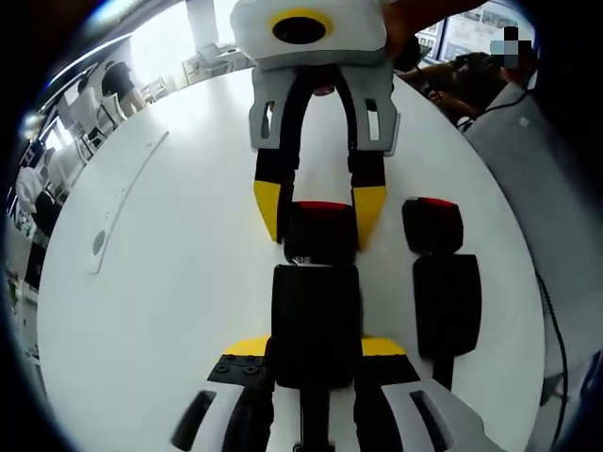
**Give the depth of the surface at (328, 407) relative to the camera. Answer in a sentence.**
The surface at (328, 407) lies at roughly 0.086m from the camera.

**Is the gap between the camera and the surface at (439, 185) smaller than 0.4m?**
yes

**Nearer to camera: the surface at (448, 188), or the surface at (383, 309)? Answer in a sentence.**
Of the surface at (448, 188) and the surface at (383, 309), the camera is closer to the surface at (383, 309).

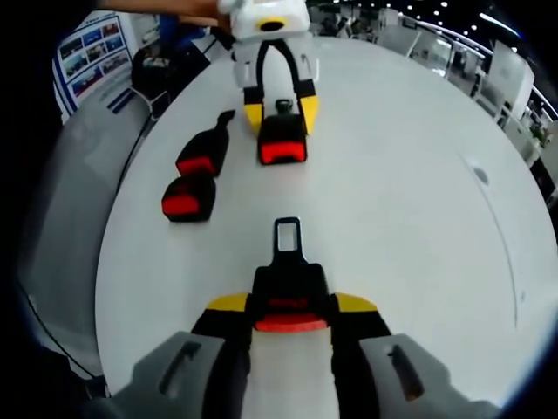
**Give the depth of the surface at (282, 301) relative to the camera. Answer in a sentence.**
The surface at (282, 301) lies at roughly 0.104m from the camera.

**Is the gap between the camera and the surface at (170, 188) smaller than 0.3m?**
yes

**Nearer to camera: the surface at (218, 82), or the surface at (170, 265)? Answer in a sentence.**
Of the surface at (218, 82) and the surface at (170, 265), the camera is closer to the surface at (170, 265).

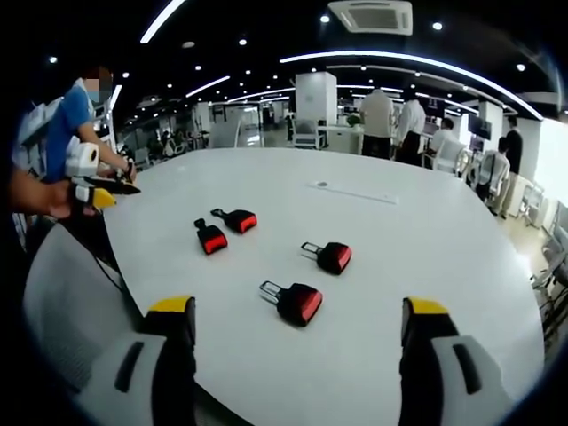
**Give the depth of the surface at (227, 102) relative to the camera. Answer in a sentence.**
The surface at (227, 102) lies at roughly 5.666m from the camera.

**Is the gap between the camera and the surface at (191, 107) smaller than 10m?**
yes

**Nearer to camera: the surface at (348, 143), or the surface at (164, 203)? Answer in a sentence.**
Of the surface at (348, 143) and the surface at (164, 203), the camera is closer to the surface at (164, 203).

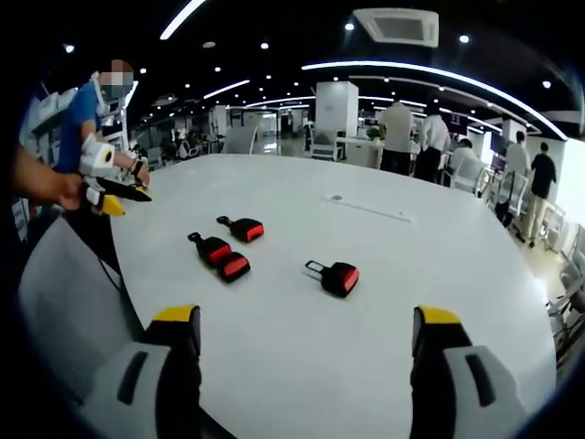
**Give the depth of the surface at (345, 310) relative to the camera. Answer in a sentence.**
The surface at (345, 310) lies at roughly 0.249m from the camera.

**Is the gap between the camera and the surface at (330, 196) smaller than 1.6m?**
yes

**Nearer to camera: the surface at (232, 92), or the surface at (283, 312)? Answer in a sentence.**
Of the surface at (232, 92) and the surface at (283, 312), the camera is closer to the surface at (283, 312).

